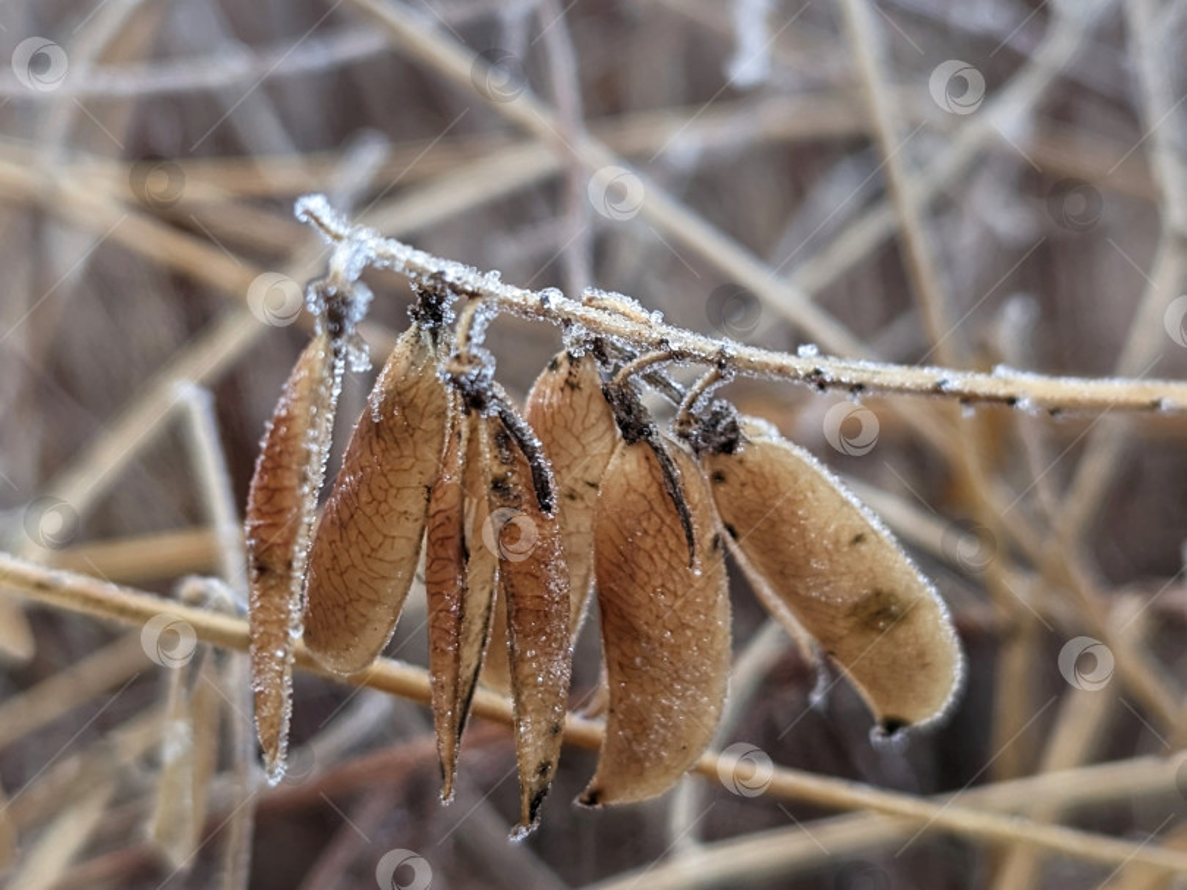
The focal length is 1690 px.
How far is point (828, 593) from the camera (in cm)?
10.4
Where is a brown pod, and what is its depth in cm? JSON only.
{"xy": [285, 535], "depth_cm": 9.4}
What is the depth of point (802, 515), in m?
0.102
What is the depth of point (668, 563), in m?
0.100
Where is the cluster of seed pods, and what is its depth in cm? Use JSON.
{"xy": [563, 552], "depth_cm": 9.7}
